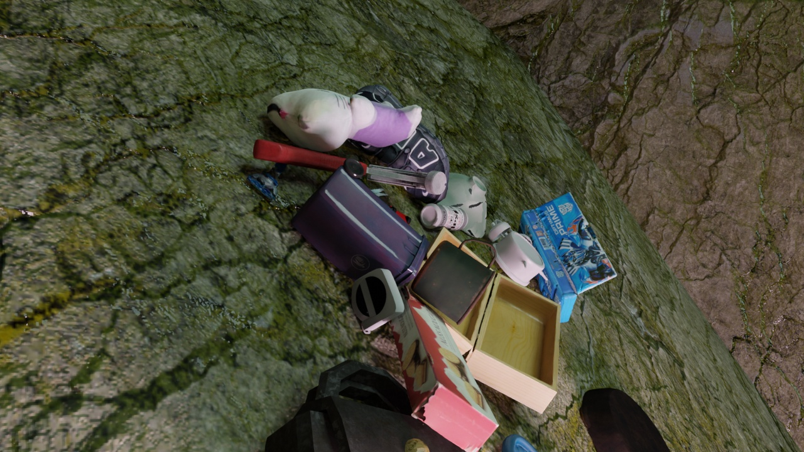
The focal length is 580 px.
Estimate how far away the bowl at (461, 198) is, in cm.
115.3
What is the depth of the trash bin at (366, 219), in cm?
73.9
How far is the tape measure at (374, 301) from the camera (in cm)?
69.2
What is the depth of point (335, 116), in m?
0.805
